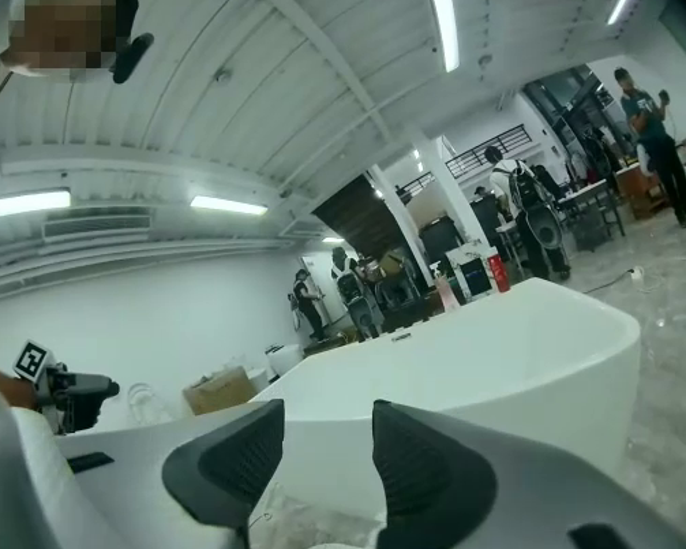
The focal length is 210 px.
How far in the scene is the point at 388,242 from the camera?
4233 millimetres

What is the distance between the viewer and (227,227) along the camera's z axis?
10.160ft

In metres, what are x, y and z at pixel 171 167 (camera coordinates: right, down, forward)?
(-1.571, -1.051, 1.461)

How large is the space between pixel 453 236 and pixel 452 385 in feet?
9.693

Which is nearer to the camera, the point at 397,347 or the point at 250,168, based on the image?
the point at 397,347

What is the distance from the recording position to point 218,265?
3.176 m

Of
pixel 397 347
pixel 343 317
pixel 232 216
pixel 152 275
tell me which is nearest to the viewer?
pixel 397 347

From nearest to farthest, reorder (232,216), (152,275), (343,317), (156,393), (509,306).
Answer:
(509,306), (156,393), (152,275), (232,216), (343,317)

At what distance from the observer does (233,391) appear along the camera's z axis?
1841 millimetres

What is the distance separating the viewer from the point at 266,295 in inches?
149.18

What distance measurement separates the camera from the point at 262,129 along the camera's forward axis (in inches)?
74.41

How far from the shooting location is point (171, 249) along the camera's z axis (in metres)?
2.236

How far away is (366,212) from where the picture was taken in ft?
13.703

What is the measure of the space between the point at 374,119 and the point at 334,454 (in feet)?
10.440

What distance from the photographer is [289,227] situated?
3.825 meters

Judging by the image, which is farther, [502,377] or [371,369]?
[371,369]

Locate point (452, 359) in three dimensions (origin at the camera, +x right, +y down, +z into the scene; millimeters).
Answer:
(331, 248, 548)

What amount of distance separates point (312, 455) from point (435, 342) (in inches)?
23.49

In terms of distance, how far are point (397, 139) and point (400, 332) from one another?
305.5 cm

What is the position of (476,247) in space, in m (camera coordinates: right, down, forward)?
(1.596, -0.342, 2.254)

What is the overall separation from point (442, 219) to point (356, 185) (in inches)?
69.04

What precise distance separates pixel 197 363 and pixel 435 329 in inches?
114.06

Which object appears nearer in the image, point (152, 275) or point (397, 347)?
point (397, 347)
